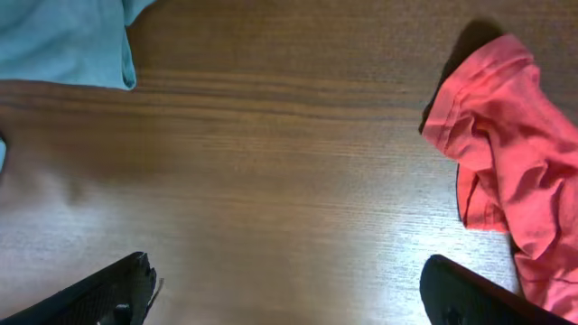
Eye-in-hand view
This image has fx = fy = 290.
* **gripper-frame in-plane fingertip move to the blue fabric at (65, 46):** Left by 0.161 m, then up by 0.060 m
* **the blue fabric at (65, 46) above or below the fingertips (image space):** Above
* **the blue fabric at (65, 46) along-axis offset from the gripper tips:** 0.153 m
